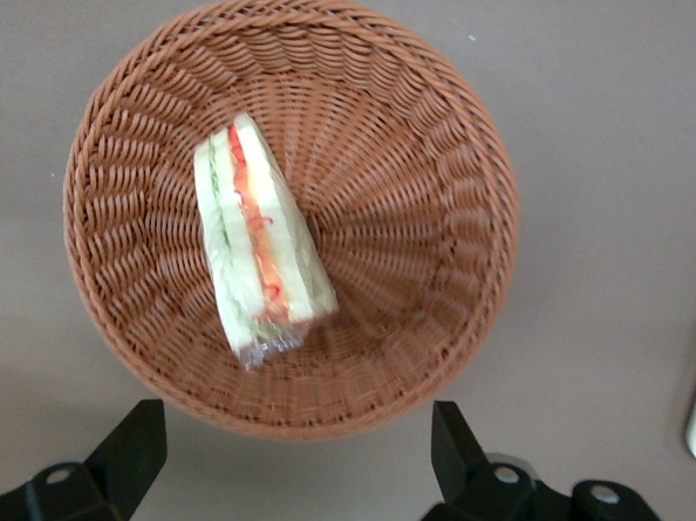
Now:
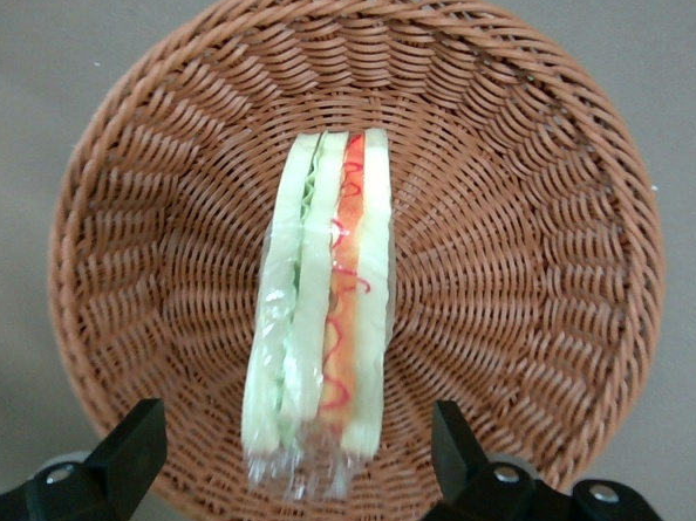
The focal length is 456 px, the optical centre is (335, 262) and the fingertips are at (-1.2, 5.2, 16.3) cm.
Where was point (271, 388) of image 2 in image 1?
[231, 306]
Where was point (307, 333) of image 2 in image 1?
[242, 266]
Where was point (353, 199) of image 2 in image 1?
[242, 170]
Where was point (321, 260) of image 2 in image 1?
[237, 219]
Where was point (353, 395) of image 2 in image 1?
[281, 287]
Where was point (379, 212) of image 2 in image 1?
[260, 169]
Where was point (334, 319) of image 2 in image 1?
[256, 250]
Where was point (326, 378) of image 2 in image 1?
[264, 287]
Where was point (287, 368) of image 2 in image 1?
[233, 290]
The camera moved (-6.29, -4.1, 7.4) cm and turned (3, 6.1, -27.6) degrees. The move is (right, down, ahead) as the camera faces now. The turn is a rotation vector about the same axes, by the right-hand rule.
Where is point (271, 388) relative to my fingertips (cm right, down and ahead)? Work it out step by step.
Match in image 1: (231, 306)
Lens distortion: small
Without the rotation = (231, 306) rotated by (-3, -6.1, 27.6) degrees = (165, 264)
Disparity in y = 264 - 388 = -124 px
Pixels from centre = 264 - 262 = 2 px
Depth = (focal length * move down - pixels from centre * move ahead) / disparity = (456 * (-4.1) - 2 * 7.4) / (-124) = (-1869.6 - 14.8) / (-124) = -1884.4 / (-124) = 15.2 cm
Right of the camera = (x - centre x) * depth / focal length = (271 - 335) * 15.2 / 456 = -2.1 cm
Down from the camera = (y - centre y) * depth / focal length = (388 - 262) * 15.2 / 456 = 4.2 cm
Offset = (right, down, depth) - fingertips = (-2.1, 4.2, 15.2) - (-1.2, 5.2, 16.3) = (-0.9, -1.0, -1.1) cm
Between the fingers? maybe
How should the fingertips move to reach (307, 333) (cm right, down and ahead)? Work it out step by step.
Match in image 1: (242, 266)
Lens distortion: small
Without the rotation = (242, 266) rotated by (-3, -6.1, 27.6) degrees = (195, 233)
Disparity in x = 195 - 307 = -112 px
Pixels from centre = 195 - 335 = -140 px
Depth = (focal length * move right - pixels from centre * move ahead) / disparity = (456 * (-6.29) - (-140) * 7.4) / (-112) = (-2868.24 - (-1036)) / (-112) = -1832.24 / (-112) = 16.4 cm
Right of the camera = (x - centre x) * depth / focal length = (307 - 335) * 16.4 / 456 = -1.0 cm
Down from the camera = (y - centre y) * depth / focal length = (333 - 262) * 16.4 / 456 = 2.6 cm
Offset = (right, down, depth) - fingertips = (-1.0, 2.6, 16.4) - (-1.2, 5.2, 16.3) = (0.2, -2.6, 0.1) cm
Between the fingers? no
